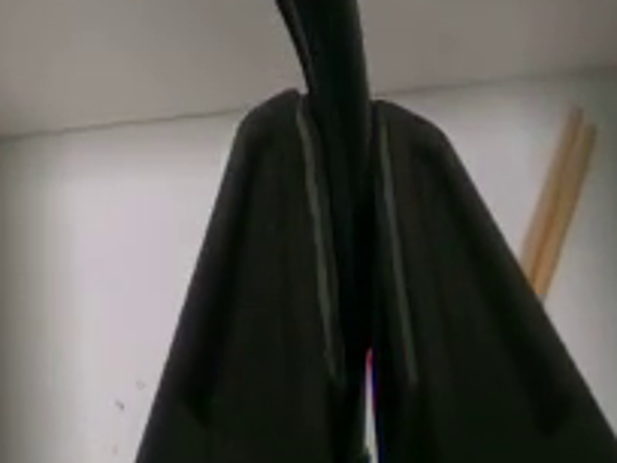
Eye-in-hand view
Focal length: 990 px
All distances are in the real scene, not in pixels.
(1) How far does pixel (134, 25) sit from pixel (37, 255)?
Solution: Approx. 104 millimeters.
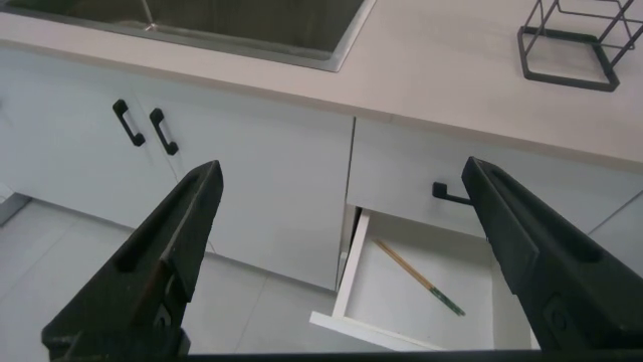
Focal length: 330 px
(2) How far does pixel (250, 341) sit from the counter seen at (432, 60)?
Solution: Approx. 815 millimeters.
